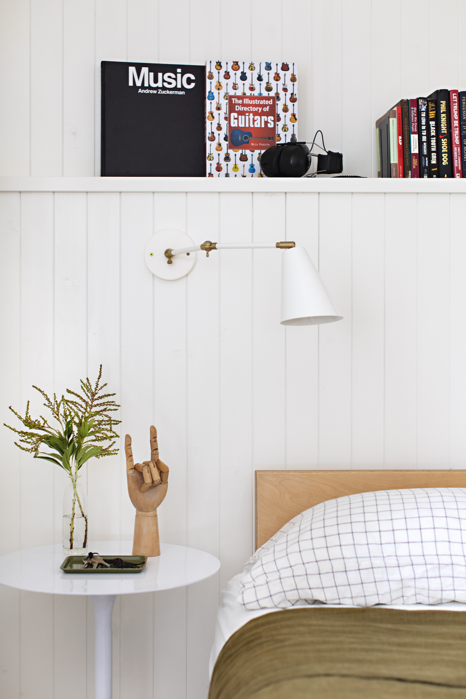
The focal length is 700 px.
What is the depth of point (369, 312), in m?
1.885
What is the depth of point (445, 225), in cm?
189.4
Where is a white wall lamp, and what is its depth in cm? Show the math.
Location: (295, 273)
Opposite edges: (148, 241), (342, 316)
Span in pixels = √((342 − 148)² + (316 − 241)²) = 208 px
Physical span ≈ 47.4 cm
Distance from the camera = focal length × physical span ÷ span in pixels = 700 × 47.4 ÷ 208 = 159.5 cm
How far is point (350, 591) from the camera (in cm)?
146.8
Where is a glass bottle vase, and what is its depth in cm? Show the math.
Location: (75, 518)
Opposite edges: (75, 476), (75, 555)
Span in pixels = 555 − 476 = 79 px
Physical span ≈ 19.1 cm
Distance from the camera = focal length × physical span ÷ span in pixels = 700 × 19.1 ÷ 79 = 169.2 cm
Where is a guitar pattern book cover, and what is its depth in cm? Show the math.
Location: (247, 113)
Opposite edges: (223, 176), (267, 61)
Span in pixels = √((267 − 223)² + (176 − 61)²) = 123 px
Physical span ≈ 32.6 cm
Distance from the camera = focal length × physical span ÷ span in pixels = 700 × 32.6 ÷ 123 = 185.5 cm
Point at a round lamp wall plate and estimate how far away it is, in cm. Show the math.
Location: (160, 257)
Opposite edges: (161, 230), (177, 278)
Span in pixels = √((177 − 161)² + (278 − 230)²) = 51 px
Physical span ≈ 13.1 cm
Distance from the camera = focal length × physical span ÷ span in pixels = 700 × 13.1 ÷ 51 = 179.8 cm
